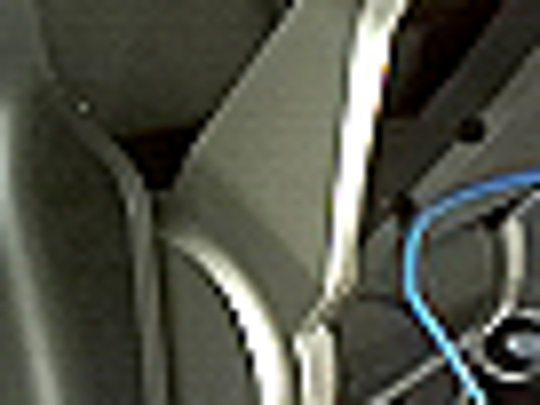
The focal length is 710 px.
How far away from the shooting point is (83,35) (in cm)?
32.8

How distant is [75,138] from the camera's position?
0.26 metres

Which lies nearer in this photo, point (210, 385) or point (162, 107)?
point (210, 385)

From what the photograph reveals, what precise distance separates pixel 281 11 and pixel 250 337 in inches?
9.34

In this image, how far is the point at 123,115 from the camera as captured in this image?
0.34 metres

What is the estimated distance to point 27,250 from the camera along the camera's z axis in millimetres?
265

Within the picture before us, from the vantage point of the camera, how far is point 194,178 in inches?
10.53

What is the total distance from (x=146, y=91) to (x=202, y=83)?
39 millimetres

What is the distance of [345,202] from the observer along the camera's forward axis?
9.39 inches

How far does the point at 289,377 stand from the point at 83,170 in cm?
10.5

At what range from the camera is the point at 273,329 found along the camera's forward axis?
25.4cm

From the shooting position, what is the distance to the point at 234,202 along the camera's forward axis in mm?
258

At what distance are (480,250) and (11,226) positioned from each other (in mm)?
206

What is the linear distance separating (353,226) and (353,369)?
0.254 ft

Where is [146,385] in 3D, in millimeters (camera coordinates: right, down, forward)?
(-47, 71, 271)

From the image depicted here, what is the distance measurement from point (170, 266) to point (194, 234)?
0.02 m

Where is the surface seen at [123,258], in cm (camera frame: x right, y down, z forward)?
(-5.4, 2.0, 25.9)

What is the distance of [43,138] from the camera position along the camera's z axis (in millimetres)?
261

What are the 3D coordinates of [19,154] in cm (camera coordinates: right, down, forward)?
(-9.5, -1.9, 26.0)

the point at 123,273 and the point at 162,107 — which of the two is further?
the point at 162,107
